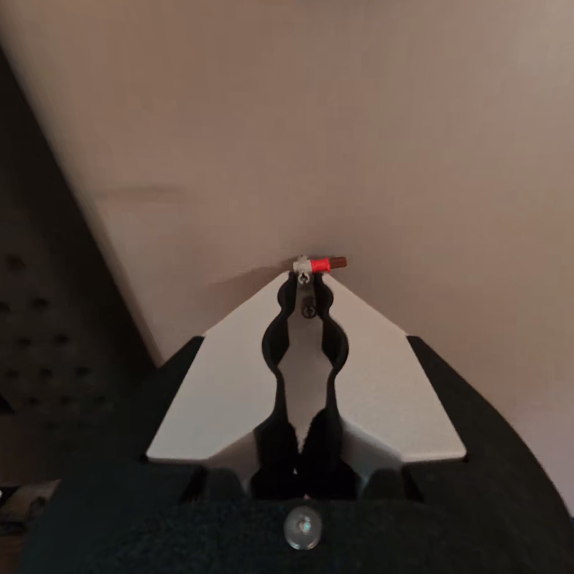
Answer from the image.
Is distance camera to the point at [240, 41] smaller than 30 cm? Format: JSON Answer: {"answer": true}
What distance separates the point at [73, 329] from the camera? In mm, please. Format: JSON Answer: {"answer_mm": 172}
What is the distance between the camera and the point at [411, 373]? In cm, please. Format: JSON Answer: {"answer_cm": 8}
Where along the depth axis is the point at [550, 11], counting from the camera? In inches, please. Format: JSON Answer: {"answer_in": 4}
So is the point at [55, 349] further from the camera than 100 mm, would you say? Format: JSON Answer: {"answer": true}
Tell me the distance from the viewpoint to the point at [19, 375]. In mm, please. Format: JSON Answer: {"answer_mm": 193}
